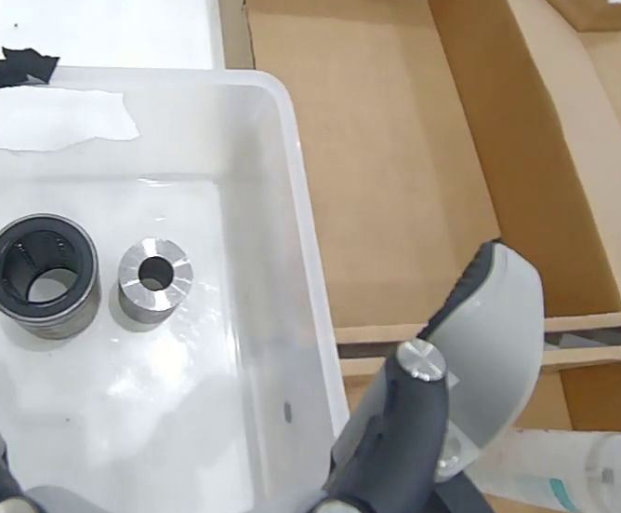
- the bin located at <309, 221> observed depth: 0.21 m
- distance camera to the white spray bottle located at <601, 476>: 0.23 m
- depth to the spot at pixel <302, 294>: 0.20 m
- nearer item, the spot at pixel <620, 464> vs the spot at pixel <226, 43>: the spot at pixel <620, 464>
- camera range to the spot at pixel <197, 497>: 0.24 m
- camera-to-spot at pixel <200, 78> distance: 0.21 m
- which nearer the spot at pixel <29, 292> vs the spot at pixel <423, 147>: the spot at pixel <29, 292>
